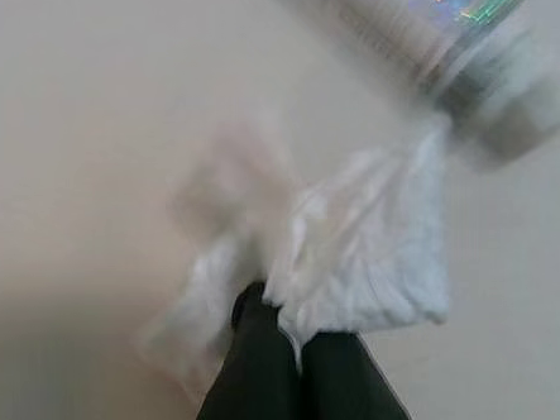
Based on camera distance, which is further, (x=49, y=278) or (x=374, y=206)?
(x=49, y=278)

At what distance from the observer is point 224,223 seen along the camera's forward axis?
10.6cm

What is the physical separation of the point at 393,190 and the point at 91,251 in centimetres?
6.7

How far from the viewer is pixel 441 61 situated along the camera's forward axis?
5.31 inches

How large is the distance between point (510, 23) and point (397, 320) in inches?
3.79

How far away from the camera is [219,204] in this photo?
0.110m

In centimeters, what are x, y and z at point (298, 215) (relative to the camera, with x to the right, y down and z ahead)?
(0.3, 0.1, 9.4)

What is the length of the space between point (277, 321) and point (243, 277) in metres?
0.025

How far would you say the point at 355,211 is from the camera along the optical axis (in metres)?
0.086

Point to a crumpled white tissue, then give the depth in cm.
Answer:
(374, 266), 7.9 cm

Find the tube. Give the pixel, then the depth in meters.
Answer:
(473, 48), 0.133 meters

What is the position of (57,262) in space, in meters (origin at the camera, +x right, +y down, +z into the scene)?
(-0.050, 0.012, 0.112)

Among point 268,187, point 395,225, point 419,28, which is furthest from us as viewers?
point 419,28

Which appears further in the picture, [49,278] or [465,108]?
[465,108]

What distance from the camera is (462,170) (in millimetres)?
133

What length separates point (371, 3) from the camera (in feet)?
0.460

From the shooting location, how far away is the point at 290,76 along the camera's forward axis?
13.4 centimetres

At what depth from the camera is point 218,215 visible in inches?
4.28

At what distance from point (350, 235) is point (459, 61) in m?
0.073
